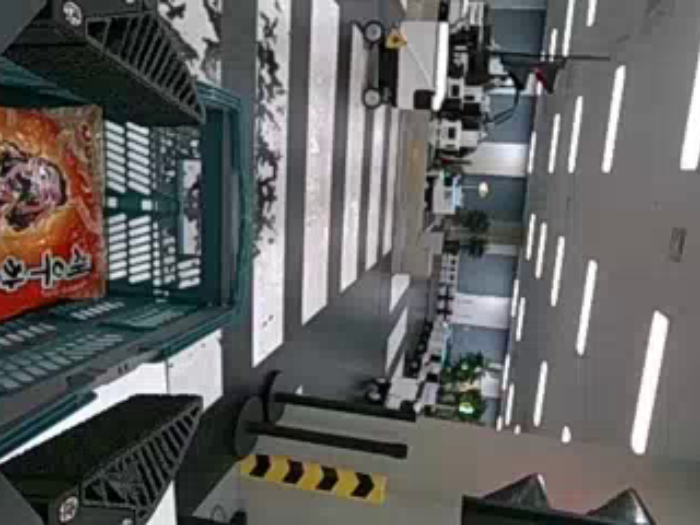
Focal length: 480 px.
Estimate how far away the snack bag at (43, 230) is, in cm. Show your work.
True size ≈ 15.0 cm
Endpoints: (42, 109), (45, 304)
Size in pixels = √((45 − 42)² + (304 − 109)²) = 195 px
Depth = focal length × true size ÷ size in pixels = 480 × 15.0 ÷ 195 = 36.9 cm
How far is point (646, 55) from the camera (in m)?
4.888
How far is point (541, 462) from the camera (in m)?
2.717
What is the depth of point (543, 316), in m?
9.200
